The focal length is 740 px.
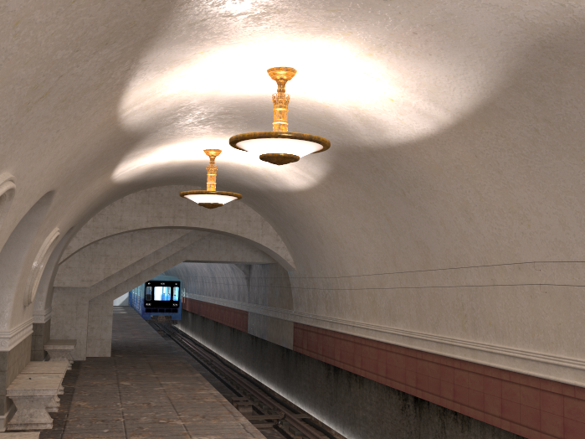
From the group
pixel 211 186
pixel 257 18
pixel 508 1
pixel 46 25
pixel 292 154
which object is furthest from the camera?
pixel 211 186

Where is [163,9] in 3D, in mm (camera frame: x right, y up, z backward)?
(-829, 1349, -4755)

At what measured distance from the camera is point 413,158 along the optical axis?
871 cm

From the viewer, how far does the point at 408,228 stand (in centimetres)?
1029

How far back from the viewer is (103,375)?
14765 mm

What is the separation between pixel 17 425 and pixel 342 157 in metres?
5.41

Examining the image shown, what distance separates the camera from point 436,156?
821 centimetres

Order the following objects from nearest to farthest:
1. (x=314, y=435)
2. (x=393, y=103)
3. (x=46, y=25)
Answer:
(x=46, y=25) → (x=393, y=103) → (x=314, y=435)

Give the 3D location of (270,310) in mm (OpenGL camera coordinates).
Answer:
(-588, -2464, -20264)

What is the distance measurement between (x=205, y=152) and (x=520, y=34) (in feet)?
24.0

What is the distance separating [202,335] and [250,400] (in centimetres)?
1629

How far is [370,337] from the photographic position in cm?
1272

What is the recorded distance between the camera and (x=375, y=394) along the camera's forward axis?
12736mm

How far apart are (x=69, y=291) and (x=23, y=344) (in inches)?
250

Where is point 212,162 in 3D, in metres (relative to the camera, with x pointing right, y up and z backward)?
(-1.29, 0.93, -12.02)

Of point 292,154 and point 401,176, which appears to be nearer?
point 292,154

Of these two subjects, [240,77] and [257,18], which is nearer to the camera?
[257,18]

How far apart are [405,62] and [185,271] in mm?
33826

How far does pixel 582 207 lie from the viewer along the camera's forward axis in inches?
259

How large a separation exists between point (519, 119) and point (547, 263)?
68.6 inches

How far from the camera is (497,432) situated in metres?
8.81

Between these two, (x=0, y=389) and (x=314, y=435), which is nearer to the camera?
(x=0, y=389)

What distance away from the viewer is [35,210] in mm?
8911
